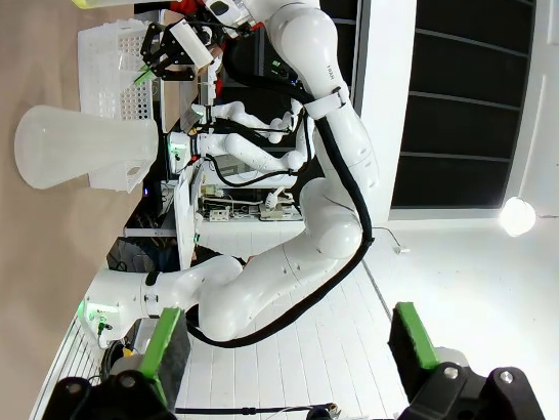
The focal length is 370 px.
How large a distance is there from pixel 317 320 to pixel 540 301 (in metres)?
2.67

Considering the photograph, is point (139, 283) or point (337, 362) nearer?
point (139, 283)

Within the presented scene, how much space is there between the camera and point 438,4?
155.05 inches

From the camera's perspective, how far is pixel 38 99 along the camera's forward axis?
0.39 m

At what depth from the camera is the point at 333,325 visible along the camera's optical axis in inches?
141.27

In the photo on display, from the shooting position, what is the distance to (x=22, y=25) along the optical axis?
12.51 inches

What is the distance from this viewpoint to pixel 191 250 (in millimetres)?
2399

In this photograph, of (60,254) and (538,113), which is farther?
(538,113)

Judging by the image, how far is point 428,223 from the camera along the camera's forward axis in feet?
17.28

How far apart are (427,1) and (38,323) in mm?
5007

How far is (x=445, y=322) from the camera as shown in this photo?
11.140 feet

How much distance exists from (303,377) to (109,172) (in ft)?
9.48

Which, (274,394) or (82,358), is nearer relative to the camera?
(82,358)

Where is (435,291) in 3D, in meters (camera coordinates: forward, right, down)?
(3.855, 1.757, 0.920)

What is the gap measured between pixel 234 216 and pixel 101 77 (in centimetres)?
493.7

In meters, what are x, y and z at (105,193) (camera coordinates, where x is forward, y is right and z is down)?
(0.658, -0.333, -0.032)

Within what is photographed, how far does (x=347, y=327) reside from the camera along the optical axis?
140.18 inches
